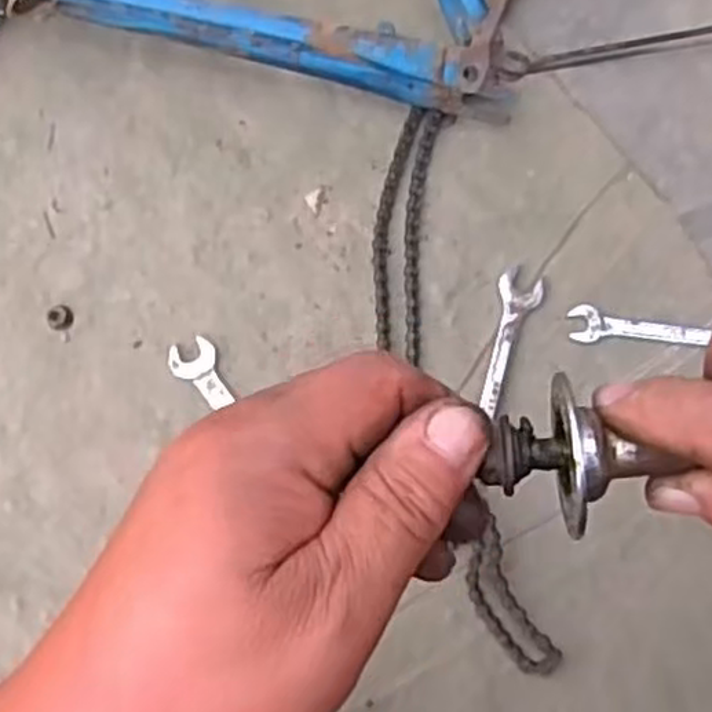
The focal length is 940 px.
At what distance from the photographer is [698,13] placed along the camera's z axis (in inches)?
28.67

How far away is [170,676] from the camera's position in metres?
0.20

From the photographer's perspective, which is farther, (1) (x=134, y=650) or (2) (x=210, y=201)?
(2) (x=210, y=201)

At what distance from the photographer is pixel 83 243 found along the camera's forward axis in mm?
745

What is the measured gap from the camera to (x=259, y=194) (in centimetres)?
74.3

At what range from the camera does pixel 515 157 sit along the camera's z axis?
2.411ft

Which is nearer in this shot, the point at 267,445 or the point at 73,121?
the point at 267,445

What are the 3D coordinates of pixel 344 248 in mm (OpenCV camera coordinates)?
(-8, -85, 736)

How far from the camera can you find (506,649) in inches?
27.39

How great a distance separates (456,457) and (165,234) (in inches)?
21.81

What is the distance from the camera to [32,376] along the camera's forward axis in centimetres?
73.6

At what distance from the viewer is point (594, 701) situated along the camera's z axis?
696 mm

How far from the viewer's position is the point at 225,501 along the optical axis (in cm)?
21.0

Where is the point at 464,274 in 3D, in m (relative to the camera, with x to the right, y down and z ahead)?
(0.086, -0.064, 0.732)

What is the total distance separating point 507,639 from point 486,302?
9.95 inches

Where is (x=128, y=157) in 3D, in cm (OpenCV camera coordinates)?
(-18.1, -15.9, 74.9)

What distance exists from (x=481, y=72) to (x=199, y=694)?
466 millimetres

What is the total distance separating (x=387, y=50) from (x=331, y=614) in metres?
0.47

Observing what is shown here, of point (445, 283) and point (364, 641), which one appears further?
point (445, 283)

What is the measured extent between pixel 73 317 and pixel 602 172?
43.1cm

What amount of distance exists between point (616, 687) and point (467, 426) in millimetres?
548
